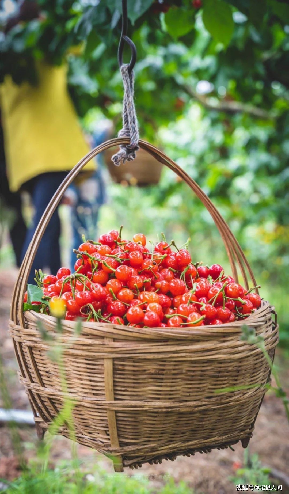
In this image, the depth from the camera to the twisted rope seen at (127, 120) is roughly 0.658 metres.
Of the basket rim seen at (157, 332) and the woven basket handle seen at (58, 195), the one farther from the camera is the woven basket handle.
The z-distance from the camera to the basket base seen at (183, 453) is 0.585 metres.
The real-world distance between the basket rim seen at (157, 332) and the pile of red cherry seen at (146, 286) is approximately 0.130 metres.
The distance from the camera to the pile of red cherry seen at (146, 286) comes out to 0.649 metres.
